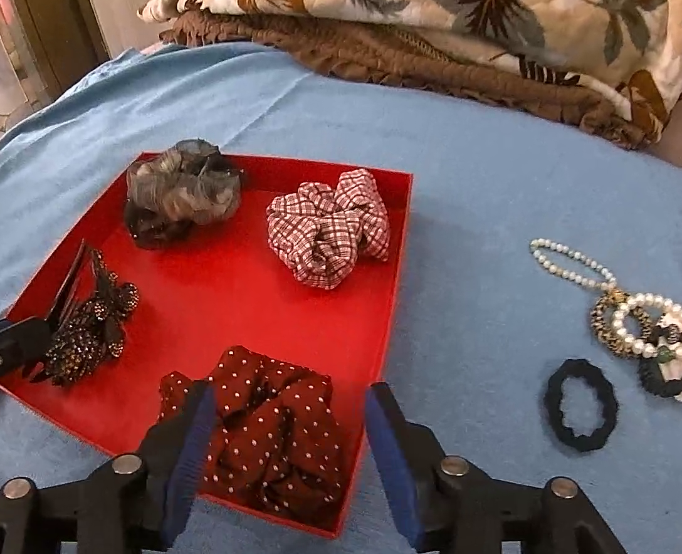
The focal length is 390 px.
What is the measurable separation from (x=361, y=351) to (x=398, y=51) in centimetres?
41.6

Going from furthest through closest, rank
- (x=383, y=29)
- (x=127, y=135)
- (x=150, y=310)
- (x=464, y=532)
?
(x=383, y=29)
(x=127, y=135)
(x=150, y=310)
(x=464, y=532)

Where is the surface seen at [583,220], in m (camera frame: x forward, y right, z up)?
(0.296, 0.221, 0.051)

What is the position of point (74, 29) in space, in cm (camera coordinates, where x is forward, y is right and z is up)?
(73.8, -73.2, 73.8)

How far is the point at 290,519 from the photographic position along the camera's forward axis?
0.14m

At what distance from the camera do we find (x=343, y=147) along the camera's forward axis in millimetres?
363

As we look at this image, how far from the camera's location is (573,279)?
9.94 inches

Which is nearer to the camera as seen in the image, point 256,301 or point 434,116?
point 256,301

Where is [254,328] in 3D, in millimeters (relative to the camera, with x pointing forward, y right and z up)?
(226, -52, -31)

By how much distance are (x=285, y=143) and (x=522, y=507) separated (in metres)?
0.36

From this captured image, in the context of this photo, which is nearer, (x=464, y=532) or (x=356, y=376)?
(x=464, y=532)

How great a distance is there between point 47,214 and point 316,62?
0.40 meters

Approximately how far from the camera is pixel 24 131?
1.489 ft

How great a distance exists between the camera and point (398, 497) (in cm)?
7.9

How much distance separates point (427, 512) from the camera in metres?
0.07

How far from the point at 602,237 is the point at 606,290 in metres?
0.07

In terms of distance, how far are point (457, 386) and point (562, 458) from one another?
78 millimetres

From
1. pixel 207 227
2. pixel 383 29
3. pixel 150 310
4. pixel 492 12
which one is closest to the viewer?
pixel 150 310

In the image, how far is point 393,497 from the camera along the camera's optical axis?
81mm

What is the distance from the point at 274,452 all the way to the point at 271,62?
1.713 ft

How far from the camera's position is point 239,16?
0.53m

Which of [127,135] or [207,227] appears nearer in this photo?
[207,227]

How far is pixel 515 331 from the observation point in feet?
0.75
